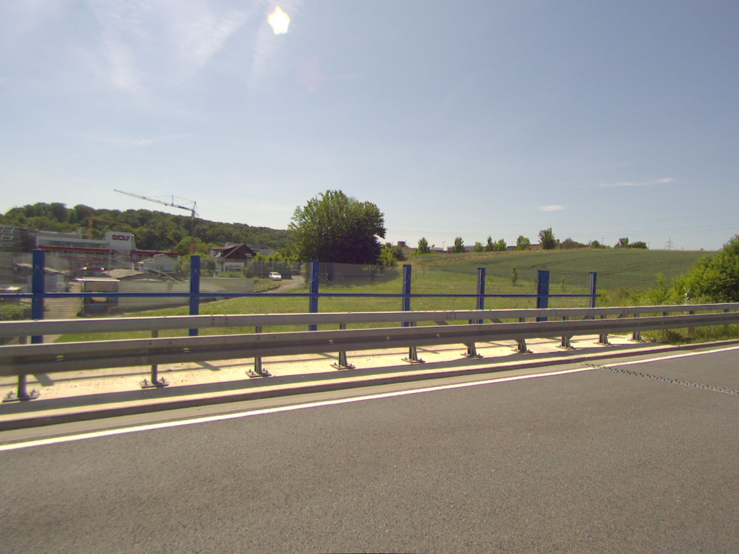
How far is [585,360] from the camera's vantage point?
8420 millimetres

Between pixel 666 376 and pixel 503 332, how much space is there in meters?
2.60

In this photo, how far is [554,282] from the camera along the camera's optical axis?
205 feet

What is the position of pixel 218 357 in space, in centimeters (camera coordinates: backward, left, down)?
(-682, 227, 116)

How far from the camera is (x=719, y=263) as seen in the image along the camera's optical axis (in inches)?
1652

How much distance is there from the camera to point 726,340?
11.2 metres

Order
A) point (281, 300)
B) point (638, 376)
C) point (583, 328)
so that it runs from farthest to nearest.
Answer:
1. point (281, 300)
2. point (583, 328)
3. point (638, 376)

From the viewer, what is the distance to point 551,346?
923 centimetres

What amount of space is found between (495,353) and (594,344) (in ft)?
9.53

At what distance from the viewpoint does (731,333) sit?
39.5 feet

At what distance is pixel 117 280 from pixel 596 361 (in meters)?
72.9

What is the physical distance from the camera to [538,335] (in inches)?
412

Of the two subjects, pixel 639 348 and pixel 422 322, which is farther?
pixel 639 348

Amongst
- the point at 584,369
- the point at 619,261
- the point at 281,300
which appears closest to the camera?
the point at 584,369

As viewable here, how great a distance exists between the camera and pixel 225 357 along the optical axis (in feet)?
22.6

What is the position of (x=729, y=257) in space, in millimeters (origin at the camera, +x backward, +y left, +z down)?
(-42135, -33542, -1700)

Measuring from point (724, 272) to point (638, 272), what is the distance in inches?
939

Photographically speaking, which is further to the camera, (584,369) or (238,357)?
(584,369)

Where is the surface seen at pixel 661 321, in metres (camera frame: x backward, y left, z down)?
(-11.14, -7.19, 1.06)

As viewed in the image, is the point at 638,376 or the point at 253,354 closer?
the point at 253,354

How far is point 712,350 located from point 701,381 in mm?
3869

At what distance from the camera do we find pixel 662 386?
20.9ft

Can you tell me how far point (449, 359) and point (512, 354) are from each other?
4.68 ft
